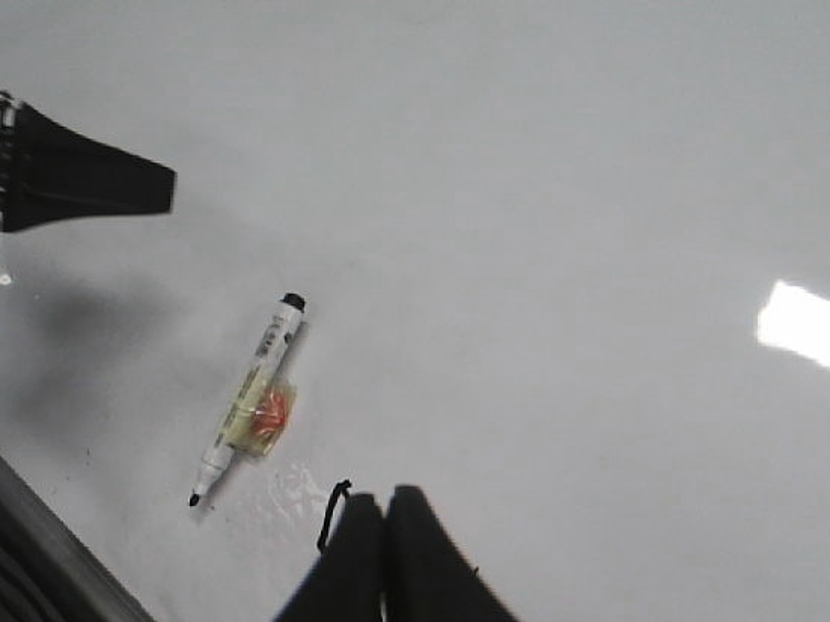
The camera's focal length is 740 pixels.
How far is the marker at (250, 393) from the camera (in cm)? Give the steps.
Actual size ≈ 13.2 cm
Edge pixels: (195, 505), (299, 295)
Size in the image = √((299 - 195)² + (505 - 295)²) = 234 px
Distance = focal length · actual size / size in the image = 740 · 13.2 / 234 = 41.7 cm
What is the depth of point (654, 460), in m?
0.345
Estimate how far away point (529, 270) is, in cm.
40.4
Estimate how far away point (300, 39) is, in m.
0.538
